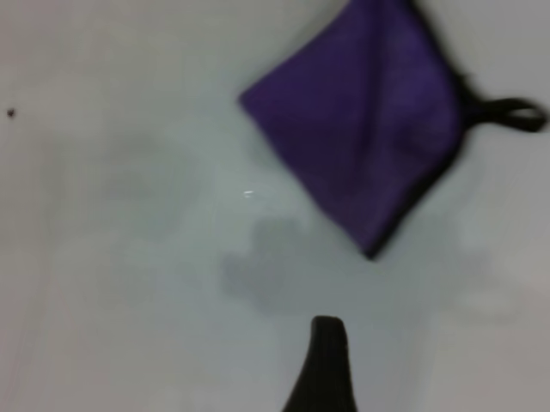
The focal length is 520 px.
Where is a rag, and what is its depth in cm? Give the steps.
Position in the image: (369, 120)
Edges: (301, 182), (448, 62)
Span in pixels = sqrt((448 - 301)**2 + (182 - 62)**2) = 190 px
Real span ~ 11.2 cm
Distance from the camera = focal length * real span / span in pixels = 520 * 11.2 / 190 = 30.7 cm
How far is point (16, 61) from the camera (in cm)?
30.7
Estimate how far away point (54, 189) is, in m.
0.307
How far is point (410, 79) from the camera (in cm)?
30.7
